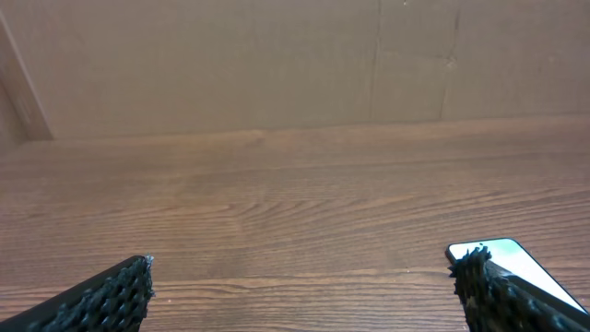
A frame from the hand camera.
What's the range from the camera to the surface at 41,93?
(1) 570 mm
(2) 343 mm
(3) 1573 mm
(4) 947 mm
1
Which is closer to the camera if you compare the surface at 413,94 and the surface at 134,179?
(1) the surface at 413,94
(2) the surface at 134,179
2
What distance is the surface at 91,37 from the camera at?
(1) 995 mm
(2) 526 mm
2
